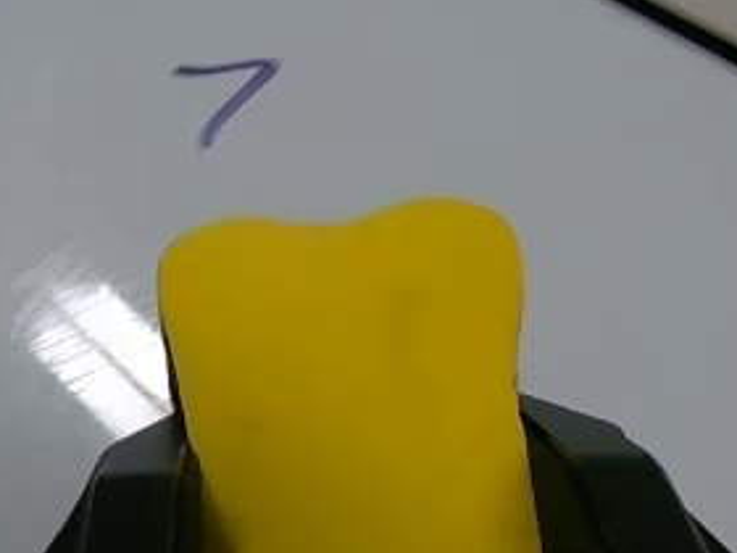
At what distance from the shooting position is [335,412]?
0.090 metres

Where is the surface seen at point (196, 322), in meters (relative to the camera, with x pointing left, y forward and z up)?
(0.016, 0.095, -0.004)

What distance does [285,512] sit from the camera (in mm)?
86

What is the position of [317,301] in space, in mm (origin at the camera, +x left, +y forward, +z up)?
(5, 96, -2)

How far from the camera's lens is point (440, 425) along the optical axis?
90 mm

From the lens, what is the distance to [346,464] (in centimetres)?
8.8

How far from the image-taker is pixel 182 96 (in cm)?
16.7

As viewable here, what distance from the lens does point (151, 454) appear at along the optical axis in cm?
8.6

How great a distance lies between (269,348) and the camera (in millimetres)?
93

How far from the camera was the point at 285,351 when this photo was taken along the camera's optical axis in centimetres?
9.3

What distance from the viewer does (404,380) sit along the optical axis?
9.2cm
